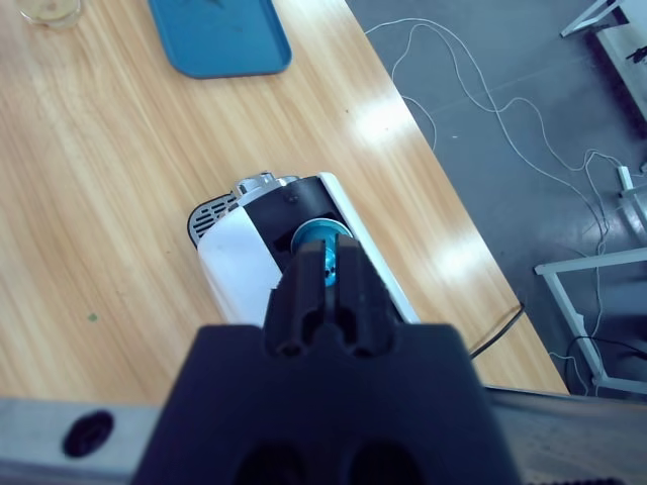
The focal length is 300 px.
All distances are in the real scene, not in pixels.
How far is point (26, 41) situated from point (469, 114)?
6.283 ft

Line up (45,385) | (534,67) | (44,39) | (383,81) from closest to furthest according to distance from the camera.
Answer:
1. (45,385)
2. (44,39)
3. (383,81)
4. (534,67)

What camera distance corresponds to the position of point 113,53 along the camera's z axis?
1.169 feet

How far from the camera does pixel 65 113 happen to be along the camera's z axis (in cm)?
32.4

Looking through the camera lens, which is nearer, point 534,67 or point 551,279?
point 551,279

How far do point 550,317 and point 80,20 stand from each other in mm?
2082

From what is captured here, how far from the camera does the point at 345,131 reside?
1.491ft

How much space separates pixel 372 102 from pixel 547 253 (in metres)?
1.742

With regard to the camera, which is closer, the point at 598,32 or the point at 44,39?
the point at 44,39

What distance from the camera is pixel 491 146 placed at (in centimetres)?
175.0

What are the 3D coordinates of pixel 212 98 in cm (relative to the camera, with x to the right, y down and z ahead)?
(-15.4, -20.6, 39.0)

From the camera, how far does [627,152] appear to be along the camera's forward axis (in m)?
2.353

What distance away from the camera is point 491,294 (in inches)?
19.33

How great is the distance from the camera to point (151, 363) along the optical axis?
0.307 meters

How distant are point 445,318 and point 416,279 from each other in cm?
7.5

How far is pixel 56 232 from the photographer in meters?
0.300

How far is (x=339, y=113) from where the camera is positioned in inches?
18.00

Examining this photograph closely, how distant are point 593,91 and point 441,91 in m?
1.689

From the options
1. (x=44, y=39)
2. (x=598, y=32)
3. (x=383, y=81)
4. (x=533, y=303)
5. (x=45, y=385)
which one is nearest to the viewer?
(x=45, y=385)

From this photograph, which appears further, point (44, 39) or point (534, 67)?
point (534, 67)

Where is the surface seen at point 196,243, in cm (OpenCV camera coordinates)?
(-14.5, -1.4, 32.2)

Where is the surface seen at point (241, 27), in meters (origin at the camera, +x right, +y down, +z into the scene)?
(-0.128, -0.326, 0.424)

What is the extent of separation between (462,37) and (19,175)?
7.648 ft
